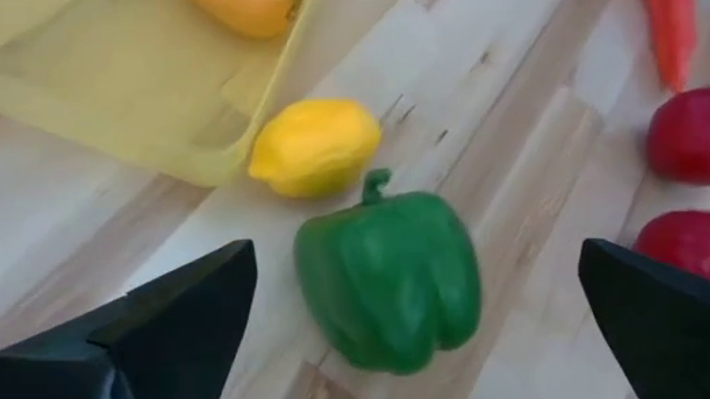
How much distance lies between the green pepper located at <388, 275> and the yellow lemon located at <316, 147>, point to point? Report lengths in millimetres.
74 mm.
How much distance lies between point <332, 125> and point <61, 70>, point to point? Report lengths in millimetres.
150 mm.
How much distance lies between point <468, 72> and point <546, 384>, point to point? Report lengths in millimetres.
205 mm.
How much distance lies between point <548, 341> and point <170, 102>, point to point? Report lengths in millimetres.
257 mm.
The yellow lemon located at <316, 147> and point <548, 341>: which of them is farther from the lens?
Point <548, 341>.
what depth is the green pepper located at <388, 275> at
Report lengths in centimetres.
17.4 cm.
